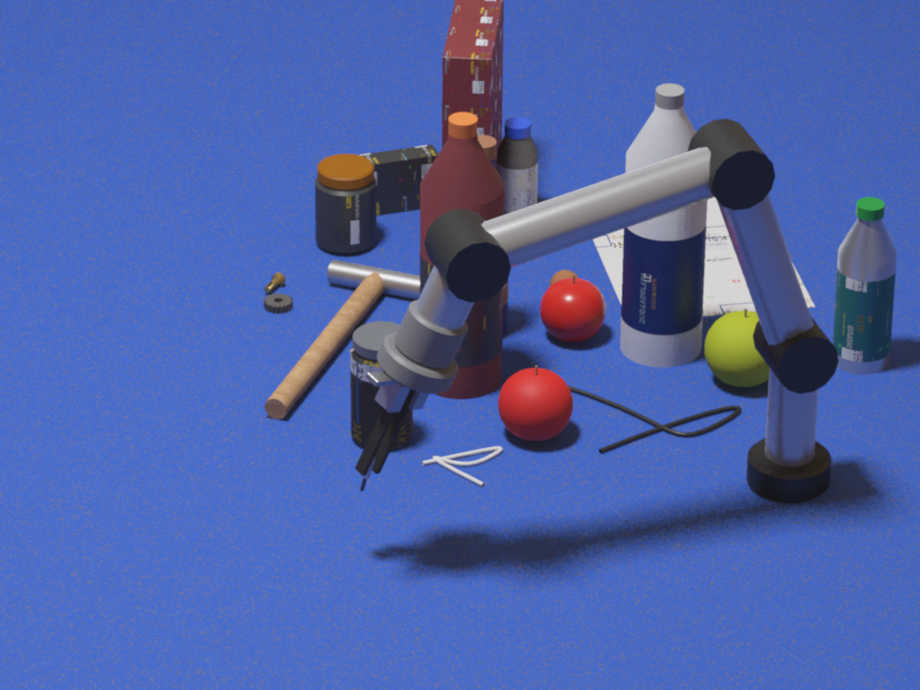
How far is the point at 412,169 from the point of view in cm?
483.9

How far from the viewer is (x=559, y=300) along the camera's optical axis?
4.573 metres

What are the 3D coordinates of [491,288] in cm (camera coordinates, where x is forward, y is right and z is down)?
(407.3, 3.1, -5.4)

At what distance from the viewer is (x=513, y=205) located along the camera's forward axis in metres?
4.827

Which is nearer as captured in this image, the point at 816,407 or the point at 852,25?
the point at 816,407

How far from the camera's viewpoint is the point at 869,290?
14.769 ft

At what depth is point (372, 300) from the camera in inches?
183.26

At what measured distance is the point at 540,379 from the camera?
14.425 ft

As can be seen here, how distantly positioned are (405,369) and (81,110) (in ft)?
3.605

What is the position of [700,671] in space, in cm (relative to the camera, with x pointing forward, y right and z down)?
(406.2, 23.0, 31.3)

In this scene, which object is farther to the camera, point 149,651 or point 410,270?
point 410,270

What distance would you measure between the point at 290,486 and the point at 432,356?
1.027 feet

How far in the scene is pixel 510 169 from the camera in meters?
4.805

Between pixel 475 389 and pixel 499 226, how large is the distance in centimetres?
45.1

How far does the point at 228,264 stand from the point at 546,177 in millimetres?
419

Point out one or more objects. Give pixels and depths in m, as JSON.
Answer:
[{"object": "jar", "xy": [346, 204], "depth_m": 4.734}]

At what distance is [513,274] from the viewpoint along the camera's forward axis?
473.7cm

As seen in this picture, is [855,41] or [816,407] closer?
[816,407]
